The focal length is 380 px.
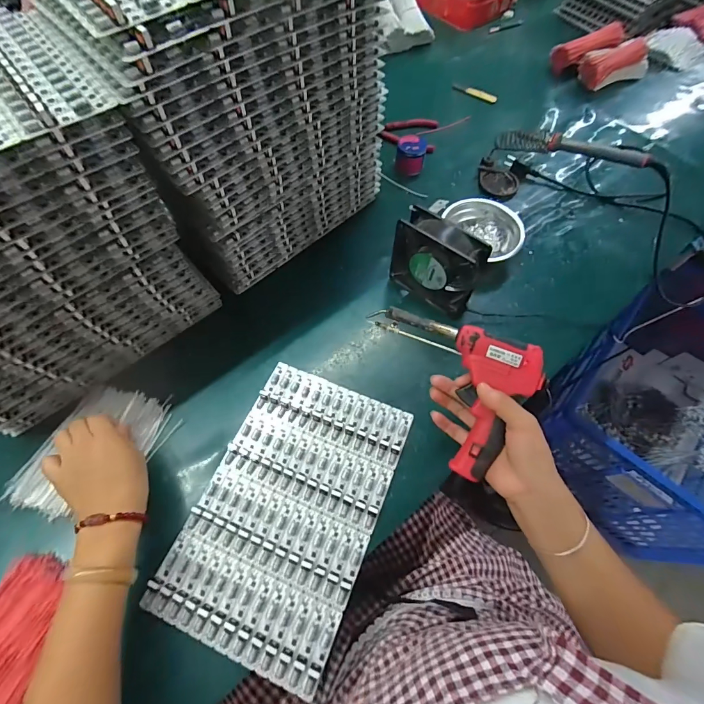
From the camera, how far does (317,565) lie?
399mm

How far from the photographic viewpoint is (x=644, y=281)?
23.55 inches

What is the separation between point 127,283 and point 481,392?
0.401 meters

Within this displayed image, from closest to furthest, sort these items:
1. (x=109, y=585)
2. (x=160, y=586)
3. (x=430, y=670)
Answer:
(x=430, y=670), (x=109, y=585), (x=160, y=586)

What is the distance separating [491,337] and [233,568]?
14.25 inches

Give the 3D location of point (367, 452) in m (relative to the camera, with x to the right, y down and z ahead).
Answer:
(0.018, 0.123, 0.459)

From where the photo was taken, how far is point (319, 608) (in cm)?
38.3

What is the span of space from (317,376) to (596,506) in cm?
93.3

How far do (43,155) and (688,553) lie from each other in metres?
1.325

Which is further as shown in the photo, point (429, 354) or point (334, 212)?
point (334, 212)

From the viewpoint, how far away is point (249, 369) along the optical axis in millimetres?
513

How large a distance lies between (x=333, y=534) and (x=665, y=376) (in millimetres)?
1347

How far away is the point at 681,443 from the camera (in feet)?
3.763

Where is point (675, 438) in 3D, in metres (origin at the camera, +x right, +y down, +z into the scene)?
(0.970, 0.258, 1.131)

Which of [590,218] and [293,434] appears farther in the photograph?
[590,218]

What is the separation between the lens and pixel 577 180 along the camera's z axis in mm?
679

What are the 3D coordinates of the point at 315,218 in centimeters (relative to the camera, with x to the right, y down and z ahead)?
(-5.7, -20.7, 58.5)

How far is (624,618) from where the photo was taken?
32.6 centimetres

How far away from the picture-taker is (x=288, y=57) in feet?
1.236

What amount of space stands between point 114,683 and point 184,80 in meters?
0.518

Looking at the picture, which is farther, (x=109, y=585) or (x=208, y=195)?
(x=208, y=195)

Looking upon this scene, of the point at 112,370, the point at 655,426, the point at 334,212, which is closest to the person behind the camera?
the point at 112,370

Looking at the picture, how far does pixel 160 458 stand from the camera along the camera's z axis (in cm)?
45.5
